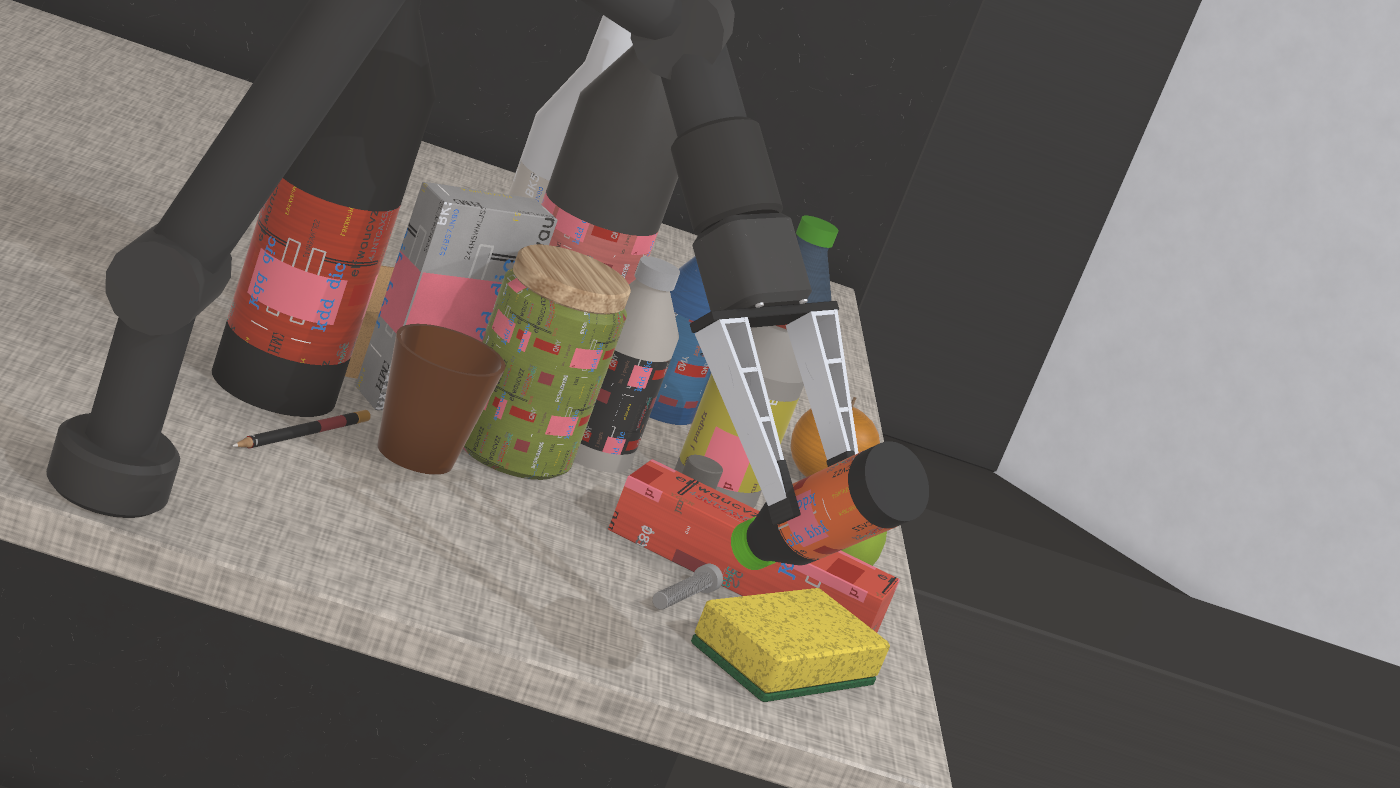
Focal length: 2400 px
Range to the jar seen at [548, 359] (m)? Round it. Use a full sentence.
From the viewpoint of this photo, the jar seen at [548, 359] is 1.6 meters away.
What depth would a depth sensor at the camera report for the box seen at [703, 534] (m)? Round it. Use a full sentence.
The box seen at [703, 534] is at a depth of 1.6 meters.
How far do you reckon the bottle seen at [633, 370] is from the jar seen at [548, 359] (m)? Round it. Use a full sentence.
The vector from the bottle seen at [633, 370] to the jar seen at [548, 359] has a length of 0.1 meters.
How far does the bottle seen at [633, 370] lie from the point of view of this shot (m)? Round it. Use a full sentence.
The distance between the camera and the bottle seen at [633, 370] comes out to 1.7 meters.
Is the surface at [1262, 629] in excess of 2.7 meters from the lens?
Yes.
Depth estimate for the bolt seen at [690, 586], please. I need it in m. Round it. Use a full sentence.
The camera sees the bolt seen at [690, 586] at a depth of 1.6 meters.
